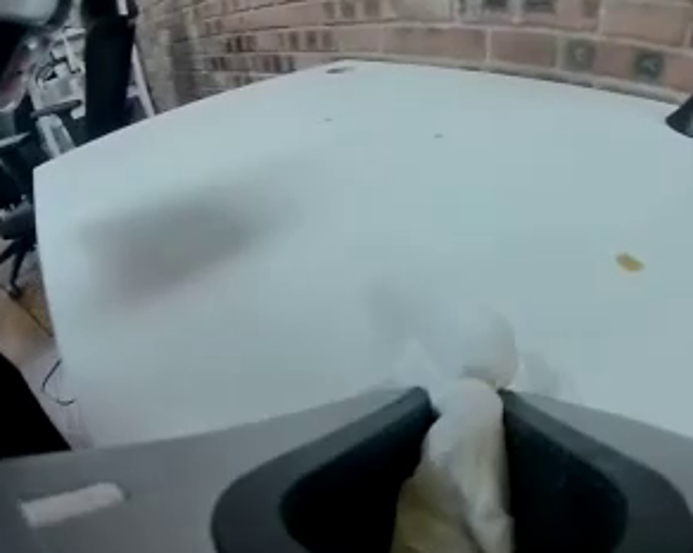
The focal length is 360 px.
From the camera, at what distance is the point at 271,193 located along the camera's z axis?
0.26 m

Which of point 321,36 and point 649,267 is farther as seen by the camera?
point 321,36

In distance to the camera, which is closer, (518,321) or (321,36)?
(518,321)

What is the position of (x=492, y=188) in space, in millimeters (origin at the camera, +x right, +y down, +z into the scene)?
(95, -58, 218)

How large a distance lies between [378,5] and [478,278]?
2.162 feet

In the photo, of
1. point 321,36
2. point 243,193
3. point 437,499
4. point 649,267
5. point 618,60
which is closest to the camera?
point 437,499

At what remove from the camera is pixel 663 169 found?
0.20 m

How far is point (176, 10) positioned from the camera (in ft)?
3.97

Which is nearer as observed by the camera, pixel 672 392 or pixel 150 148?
pixel 672 392

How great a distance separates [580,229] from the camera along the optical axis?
170mm

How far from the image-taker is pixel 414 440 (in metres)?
0.09

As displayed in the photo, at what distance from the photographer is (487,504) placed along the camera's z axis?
8.1 cm

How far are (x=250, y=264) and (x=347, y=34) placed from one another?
68.3 centimetres

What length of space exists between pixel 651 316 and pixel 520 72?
495 millimetres

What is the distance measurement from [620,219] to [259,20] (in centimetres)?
104.7

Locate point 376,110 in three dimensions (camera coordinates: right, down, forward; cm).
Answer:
(2.7, -18.7, 38.1)

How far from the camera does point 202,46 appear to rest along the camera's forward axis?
3.884ft

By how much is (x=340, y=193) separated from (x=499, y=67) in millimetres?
432

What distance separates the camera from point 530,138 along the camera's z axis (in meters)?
0.27

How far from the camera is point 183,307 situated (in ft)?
0.62

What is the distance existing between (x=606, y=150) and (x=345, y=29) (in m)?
0.65

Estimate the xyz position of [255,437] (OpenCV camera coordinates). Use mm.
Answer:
(-21, 36, 81)

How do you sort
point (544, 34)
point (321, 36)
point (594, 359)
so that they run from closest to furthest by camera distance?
1. point (594, 359)
2. point (544, 34)
3. point (321, 36)
